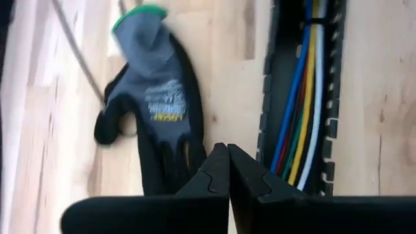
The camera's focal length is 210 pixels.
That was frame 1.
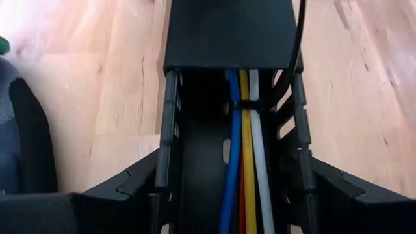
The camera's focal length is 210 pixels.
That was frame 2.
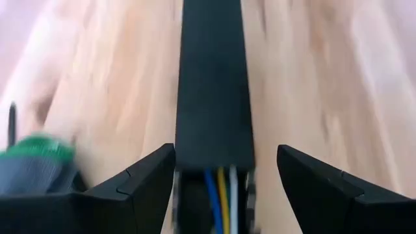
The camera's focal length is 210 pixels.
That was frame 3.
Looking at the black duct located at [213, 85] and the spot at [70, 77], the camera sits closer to the black duct located at [213, 85].
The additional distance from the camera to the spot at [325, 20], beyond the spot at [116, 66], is 4.3 centimetres.
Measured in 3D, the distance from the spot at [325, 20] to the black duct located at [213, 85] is 19.0 centimetres.
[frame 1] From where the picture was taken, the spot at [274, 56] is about 20.2 centimetres away.
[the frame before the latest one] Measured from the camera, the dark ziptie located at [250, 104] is 10.4 centimetres away.
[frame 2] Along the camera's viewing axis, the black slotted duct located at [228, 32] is 9.2 centimetres out.
